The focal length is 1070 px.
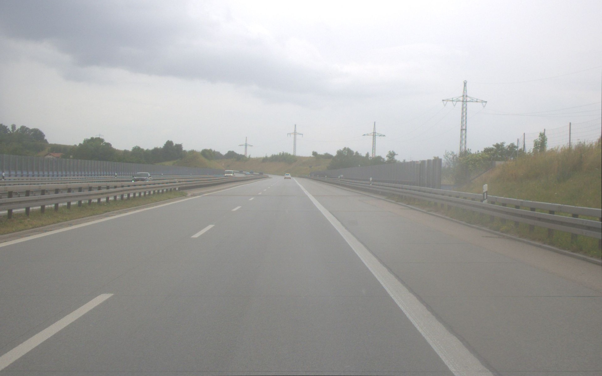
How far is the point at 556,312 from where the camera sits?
38.6 feet

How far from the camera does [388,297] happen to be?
13063mm

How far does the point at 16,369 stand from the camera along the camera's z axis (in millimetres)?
8234

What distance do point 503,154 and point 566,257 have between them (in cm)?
3587

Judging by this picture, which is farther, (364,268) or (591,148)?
(591,148)

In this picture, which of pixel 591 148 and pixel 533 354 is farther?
pixel 591 148

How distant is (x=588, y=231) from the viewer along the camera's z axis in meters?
20.7

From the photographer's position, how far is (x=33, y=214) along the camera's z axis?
32.2 metres

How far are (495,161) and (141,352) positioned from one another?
48205 mm

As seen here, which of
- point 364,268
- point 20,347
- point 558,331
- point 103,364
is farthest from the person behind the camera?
point 364,268

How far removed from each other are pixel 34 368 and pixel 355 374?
246cm

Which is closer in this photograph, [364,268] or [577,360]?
[577,360]

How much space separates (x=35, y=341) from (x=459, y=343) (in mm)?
3761

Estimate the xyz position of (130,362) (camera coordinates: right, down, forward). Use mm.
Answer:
(-1347, 1412, 8575)

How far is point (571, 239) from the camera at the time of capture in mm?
22691

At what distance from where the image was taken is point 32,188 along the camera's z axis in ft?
103

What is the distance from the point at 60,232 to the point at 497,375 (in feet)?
63.7

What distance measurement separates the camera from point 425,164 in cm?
6442

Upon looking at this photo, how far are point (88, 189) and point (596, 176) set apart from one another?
64.4 ft

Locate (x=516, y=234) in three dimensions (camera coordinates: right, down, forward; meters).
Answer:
(5.49, 1.26, 27.08)

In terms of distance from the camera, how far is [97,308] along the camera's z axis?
11.9 metres

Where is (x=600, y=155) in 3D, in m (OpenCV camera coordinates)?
(9.59, -0.91, 34.17)

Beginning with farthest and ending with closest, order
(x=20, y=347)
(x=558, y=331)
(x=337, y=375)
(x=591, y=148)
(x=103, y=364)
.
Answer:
(x=591, y=148)
(x=558, y=331)
(x=20, y=347)
(x=103, y=364)
(x=337, y=375)
